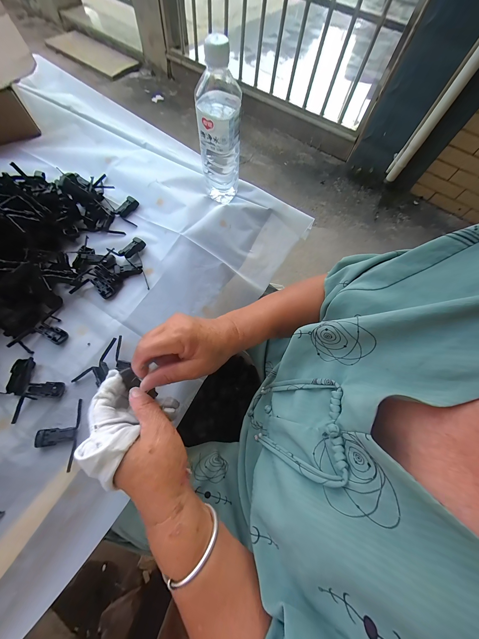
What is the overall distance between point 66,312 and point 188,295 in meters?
0.197

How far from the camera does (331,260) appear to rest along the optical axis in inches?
43.00

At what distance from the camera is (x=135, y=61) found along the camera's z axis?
1.644 m

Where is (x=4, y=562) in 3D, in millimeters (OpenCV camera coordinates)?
(-258, 267, 240)

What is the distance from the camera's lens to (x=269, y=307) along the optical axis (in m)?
0.294

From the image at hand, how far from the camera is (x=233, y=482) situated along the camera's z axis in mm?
347

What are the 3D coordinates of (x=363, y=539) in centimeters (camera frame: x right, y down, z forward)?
(8.0, 14.2, 14.1)

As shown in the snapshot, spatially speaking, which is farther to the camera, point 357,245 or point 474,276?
point 357,245

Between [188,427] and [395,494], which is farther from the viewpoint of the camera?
[188,427]

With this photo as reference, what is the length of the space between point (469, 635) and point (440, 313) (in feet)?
0.542

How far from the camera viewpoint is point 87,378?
31.8 cm

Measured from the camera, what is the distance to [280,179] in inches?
50.37

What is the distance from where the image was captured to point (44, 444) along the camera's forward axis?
276mm

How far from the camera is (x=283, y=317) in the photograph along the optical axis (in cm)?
28.9

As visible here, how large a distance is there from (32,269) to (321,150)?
5.404 feet

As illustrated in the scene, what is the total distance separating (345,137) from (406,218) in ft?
1.941

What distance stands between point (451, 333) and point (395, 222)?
132.9cm

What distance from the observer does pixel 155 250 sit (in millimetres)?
395

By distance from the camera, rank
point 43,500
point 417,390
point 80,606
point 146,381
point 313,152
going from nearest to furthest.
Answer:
point 417,390 → point 146,381 → point 43,500 → point 80,606 → point 313,152

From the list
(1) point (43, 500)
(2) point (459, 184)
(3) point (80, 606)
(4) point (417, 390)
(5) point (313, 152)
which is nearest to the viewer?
(4) point (417, 390)

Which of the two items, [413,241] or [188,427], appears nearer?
[188,427]

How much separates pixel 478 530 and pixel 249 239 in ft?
1.388

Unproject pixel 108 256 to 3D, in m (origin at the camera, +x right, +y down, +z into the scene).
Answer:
(-0.227, -0.108, 0.378)
